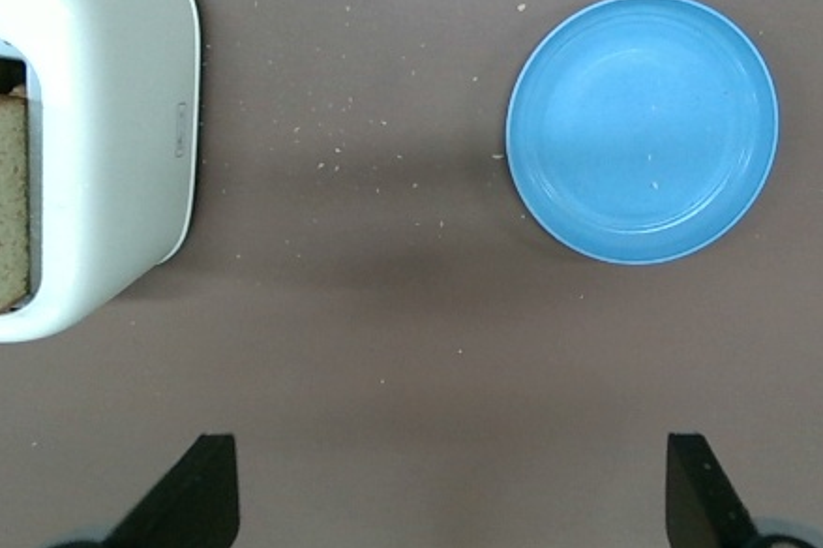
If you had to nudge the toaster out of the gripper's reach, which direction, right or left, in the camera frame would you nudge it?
left
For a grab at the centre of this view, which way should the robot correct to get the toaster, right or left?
left
